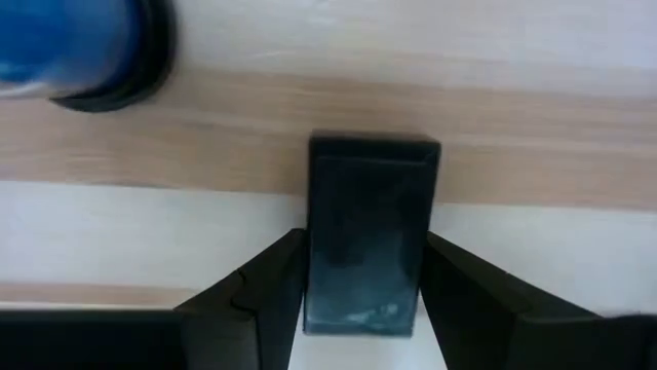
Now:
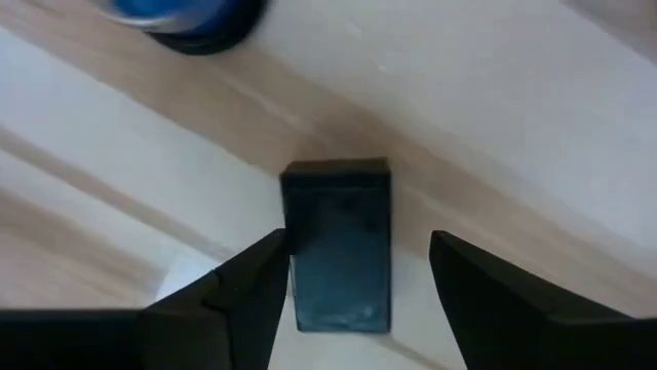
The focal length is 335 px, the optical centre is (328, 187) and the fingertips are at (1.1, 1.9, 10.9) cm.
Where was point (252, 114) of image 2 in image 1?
[223, 139]
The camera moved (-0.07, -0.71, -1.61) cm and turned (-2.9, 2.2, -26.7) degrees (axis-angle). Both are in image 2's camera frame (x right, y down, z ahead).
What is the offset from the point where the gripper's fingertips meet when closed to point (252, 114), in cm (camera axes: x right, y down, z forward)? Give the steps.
Same point in image 1: (223, 139)
Lens distortion: small
With the camera's turn undone = (223, 139) rotated by (2.9, -2.2, 26.7) degrees = (245, 75)
Parallax in y = 75 - 114 = -39 px
Pixels from centre = 75 - 187 = -112 px
Depth = (focal length * move down - pixels from centre * move ahead) / parallax = (335 * (-0.71) - (-112) * (-1.61)) / (-39) = (-237.85 - 180.32) / (-39) = -418.17 / (-39) = 10.7 cm
Right of the camera = (x - centre x) * depth / focal length = (252 - 328) * 10.7 / 335 = -2.4 cm
Down from the camera = (y - centre y) * depth / focal length = (114 - 187) * 10.7 / 335 = -2.3 cm
Offset = (right, down, depth) - fingertips = (-2.4, -2.3, 10.7) - (1.1, 1.9, 10.9) = (-3.5, -4.2, -0.2) cm
Between the fingers? no
